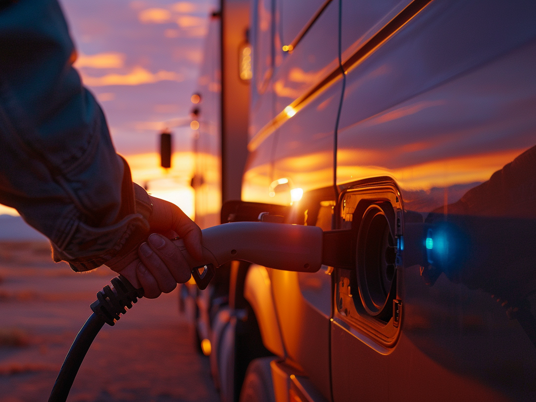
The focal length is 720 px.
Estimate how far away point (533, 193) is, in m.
0.53
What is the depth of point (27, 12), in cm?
60.4
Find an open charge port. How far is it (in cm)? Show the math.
Position in the image: (377, 260)
Opposite edges: (377, 203), (377, 318)
Size in pixels = 318 - 203 = 115 px
Physical size: about 12.5 cm
Depth = focal length * physical size / size in pixels = 720 * 12.5 / 115 = 78.3 cm
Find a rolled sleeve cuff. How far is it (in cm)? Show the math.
Position in the image: (105, 238)
Opposite edges: (56, 262), (151, 209)
Size in pixels = sqrt((151 - 56)^2 + (262 - 209)^2) = 109 px
Physical size: about 12.0 cm
Depth = focal length * physical size / size in pixels = 720 * 12.0 / 109 = 79.3 cm
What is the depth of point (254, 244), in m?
0.85
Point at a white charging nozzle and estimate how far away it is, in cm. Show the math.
Position in the image: (264, 245)
Opposite edges: (203, 240), (321, 249)
Size in pixels = sqrt((321 - 203)^2 + (249 - 240)^2) = 118 px
Physical size: about 14.0 cm
Depth = focal length * physical size / size in pixels = 720 * 14.0 / 118 = 85.4 cm
